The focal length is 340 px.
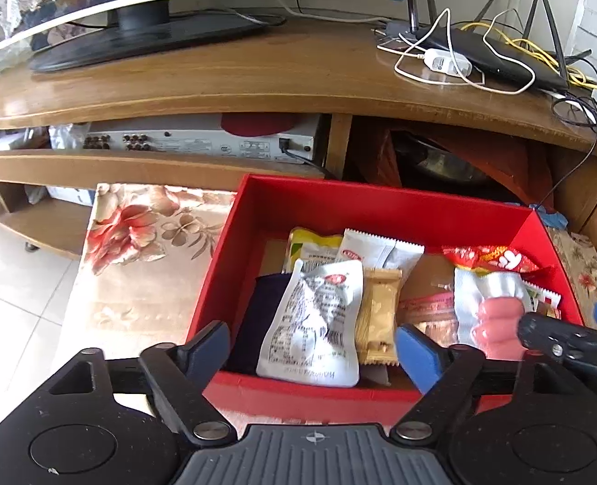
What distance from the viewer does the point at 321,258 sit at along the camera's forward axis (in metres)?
0.306

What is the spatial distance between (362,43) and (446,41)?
0.400ft

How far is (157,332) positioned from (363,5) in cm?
68.2

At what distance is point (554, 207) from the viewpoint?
480 millimetres

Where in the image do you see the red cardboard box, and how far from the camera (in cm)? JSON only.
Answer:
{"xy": [380, 211], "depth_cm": 30.7}

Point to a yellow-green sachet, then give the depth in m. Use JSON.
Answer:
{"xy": [311, 243], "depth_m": 0.322}

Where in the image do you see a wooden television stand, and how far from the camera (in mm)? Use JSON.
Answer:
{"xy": [270, 78], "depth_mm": 314}

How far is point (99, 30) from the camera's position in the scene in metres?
0.567

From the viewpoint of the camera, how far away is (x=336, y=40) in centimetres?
43.9

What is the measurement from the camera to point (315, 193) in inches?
11.94

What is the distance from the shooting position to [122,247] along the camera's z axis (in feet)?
1.070

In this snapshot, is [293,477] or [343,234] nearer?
[293,477]

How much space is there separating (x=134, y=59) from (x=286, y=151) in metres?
0.277

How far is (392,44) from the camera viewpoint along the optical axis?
1.382 ft

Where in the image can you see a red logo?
[352,254]

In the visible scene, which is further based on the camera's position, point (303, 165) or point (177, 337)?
point (303, 165)

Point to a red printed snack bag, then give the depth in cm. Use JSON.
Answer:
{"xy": [491, 259], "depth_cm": 23.8}

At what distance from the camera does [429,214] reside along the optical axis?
30.2 centimetres

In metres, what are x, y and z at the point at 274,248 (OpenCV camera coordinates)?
(-0.023, 0.006, 0.329)

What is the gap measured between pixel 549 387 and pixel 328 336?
0.148 meters

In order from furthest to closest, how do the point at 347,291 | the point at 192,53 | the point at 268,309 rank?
the point at 192,53 > the point at 268,309 > the point at 347,291

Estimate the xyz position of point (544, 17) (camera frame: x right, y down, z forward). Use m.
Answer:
(0.482, -0.457, 0.444)

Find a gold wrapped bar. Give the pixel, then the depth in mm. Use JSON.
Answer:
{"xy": [378, 312], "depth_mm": 228}
